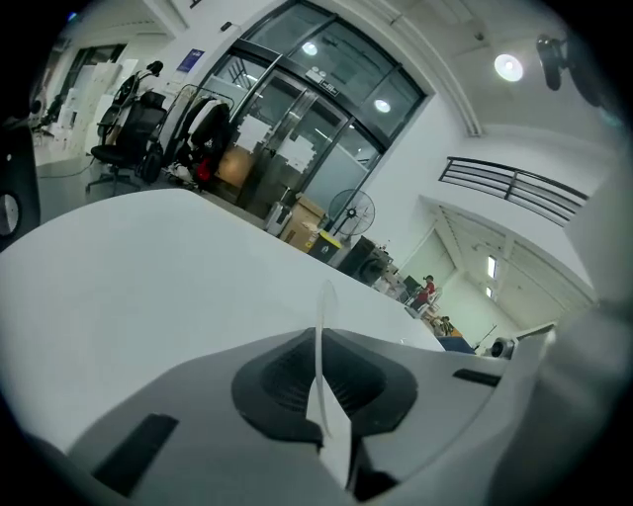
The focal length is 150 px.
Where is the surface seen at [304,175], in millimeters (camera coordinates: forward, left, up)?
(2486, 211, 1447)

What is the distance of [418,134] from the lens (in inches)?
84.46

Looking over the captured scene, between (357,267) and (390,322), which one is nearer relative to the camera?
(390,322)

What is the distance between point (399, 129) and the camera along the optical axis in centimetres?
230.5

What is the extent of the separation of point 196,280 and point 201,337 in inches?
3.31

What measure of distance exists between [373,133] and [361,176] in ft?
2.84

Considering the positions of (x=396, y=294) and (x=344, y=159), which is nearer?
(x=344, y=159)

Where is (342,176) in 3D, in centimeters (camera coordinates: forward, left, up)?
(264.7, -51.4, 153.0)

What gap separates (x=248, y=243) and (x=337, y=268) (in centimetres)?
271.6

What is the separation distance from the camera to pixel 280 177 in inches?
95.23

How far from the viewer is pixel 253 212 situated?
2.62 meters

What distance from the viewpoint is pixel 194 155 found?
5.183ft

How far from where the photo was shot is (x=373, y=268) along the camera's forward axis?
100.73 inches

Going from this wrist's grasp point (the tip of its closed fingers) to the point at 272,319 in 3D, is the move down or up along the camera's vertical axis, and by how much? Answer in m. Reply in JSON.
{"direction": "down", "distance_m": 0.040}

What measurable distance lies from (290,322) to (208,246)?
7.77 inches

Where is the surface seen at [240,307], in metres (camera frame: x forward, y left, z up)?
(0.187, 0.103, -0.072)

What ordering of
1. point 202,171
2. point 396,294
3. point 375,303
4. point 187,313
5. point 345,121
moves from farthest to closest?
point 396,294, point 345,121, point 202,171, point 375,303, point 187,313

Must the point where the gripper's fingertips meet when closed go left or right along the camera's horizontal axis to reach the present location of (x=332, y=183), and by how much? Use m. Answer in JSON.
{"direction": "right", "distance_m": 0.315}

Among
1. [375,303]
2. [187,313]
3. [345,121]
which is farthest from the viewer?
[345,121]

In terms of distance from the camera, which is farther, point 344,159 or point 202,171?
point 344,159

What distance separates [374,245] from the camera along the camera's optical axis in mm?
2370

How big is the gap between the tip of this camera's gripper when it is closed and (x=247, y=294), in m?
0.15

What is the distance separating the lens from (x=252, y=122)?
184.3cm

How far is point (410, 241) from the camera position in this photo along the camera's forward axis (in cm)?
335.5

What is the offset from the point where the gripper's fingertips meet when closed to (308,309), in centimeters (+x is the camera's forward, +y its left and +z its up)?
(15.9, 2.2, -4.7)

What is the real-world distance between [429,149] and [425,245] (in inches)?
96.10

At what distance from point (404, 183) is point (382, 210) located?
75.0cm
